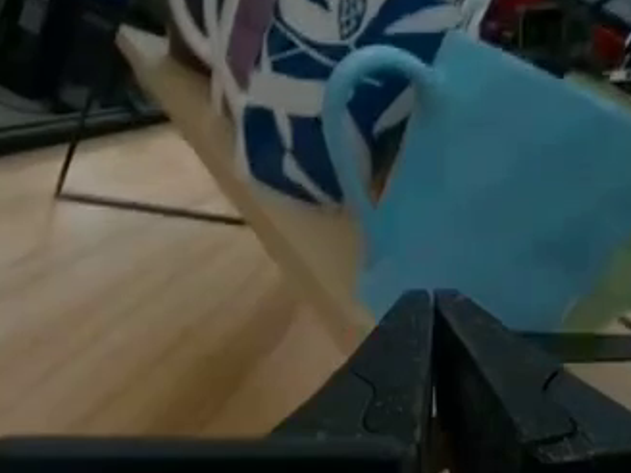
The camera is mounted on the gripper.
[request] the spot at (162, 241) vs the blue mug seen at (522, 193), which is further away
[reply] the spot at (162, 241)
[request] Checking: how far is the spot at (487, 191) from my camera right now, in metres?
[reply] about 0.182 m
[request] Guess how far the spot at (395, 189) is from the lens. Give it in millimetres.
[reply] about 202 mm
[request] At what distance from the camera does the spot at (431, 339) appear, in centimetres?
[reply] about 8.7 cm
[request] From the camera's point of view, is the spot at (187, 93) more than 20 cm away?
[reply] yep
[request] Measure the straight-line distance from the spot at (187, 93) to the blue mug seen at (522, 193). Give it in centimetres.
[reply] about 24.2 cm
